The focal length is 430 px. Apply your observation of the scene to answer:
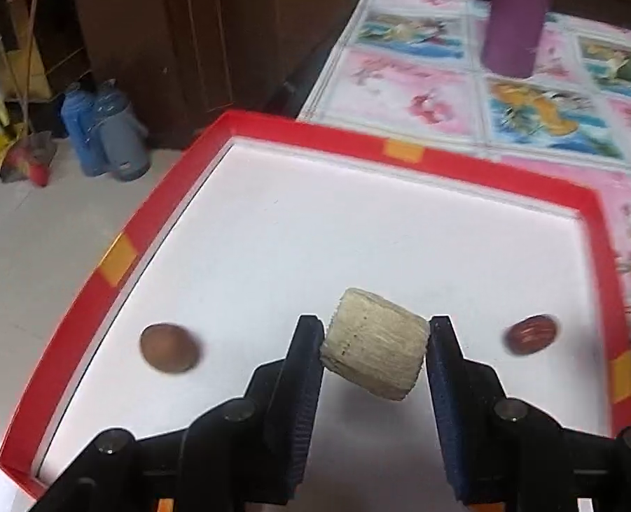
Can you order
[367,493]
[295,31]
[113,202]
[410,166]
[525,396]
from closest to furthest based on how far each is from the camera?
[367,493] < [525,396] < [410,166] < [295,31] < [113,202]

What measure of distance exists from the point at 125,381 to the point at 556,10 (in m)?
1.380

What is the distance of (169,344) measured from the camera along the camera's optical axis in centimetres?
18.0

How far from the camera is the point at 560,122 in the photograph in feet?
1.118

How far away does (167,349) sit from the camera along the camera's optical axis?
0.179m

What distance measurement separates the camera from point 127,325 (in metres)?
0.208

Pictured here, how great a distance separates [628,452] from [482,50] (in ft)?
1.633

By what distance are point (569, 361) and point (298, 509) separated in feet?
0.491

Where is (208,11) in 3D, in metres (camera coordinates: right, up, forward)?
(-0.379, 0.789, 1.231)

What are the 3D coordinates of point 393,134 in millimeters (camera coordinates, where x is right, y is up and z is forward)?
(61, 95, 326)

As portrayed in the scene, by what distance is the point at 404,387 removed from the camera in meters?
0.108

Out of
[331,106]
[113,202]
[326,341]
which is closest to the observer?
[326,341]

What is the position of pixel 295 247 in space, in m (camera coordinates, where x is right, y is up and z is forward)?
(-0.011, 0.005, 0.241)

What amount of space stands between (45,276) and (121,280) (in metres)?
1.312

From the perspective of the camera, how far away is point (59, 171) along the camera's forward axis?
1608 mm

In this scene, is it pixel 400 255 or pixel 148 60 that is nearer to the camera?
pixel 400 255

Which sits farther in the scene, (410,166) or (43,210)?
(43,210)

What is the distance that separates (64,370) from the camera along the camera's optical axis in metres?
0.177

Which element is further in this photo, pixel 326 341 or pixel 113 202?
pixel 113 202

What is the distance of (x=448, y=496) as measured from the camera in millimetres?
153

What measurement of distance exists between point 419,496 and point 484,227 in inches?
6.49

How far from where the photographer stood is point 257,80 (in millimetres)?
1480

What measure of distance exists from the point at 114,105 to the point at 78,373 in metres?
1.398
